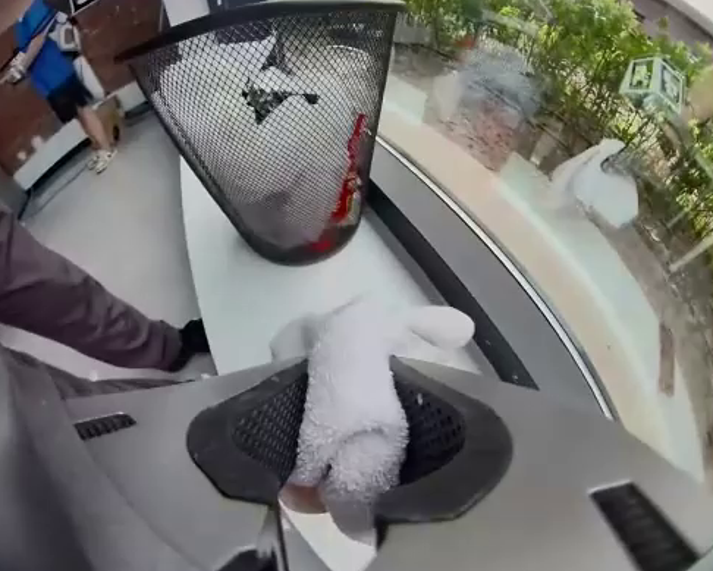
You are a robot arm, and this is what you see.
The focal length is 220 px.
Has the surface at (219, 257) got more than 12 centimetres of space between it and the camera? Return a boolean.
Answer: true
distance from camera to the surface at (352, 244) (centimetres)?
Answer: Its depth is about 28.4 centimetres.
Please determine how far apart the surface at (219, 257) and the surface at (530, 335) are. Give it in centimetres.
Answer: 38.4 centimetres
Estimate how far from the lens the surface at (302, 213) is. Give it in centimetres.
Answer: Looks like 20.3 centimetres.
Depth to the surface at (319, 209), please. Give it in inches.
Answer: It's 8.1 inches away.
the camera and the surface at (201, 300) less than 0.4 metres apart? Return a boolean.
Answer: true
